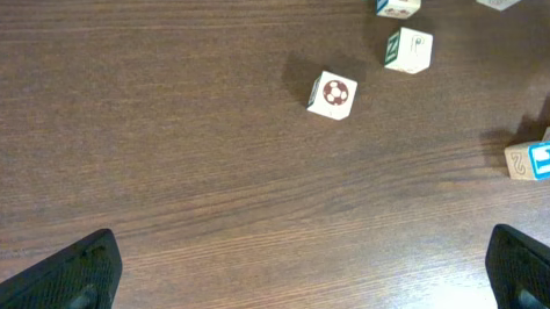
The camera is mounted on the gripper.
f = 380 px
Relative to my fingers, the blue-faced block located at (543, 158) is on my right.
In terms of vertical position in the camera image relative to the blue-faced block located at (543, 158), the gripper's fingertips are further down.
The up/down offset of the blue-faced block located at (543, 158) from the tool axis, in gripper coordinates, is 0.108 m down.
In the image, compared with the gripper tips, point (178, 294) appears lower.
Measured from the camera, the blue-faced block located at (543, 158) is 0.332 m away.
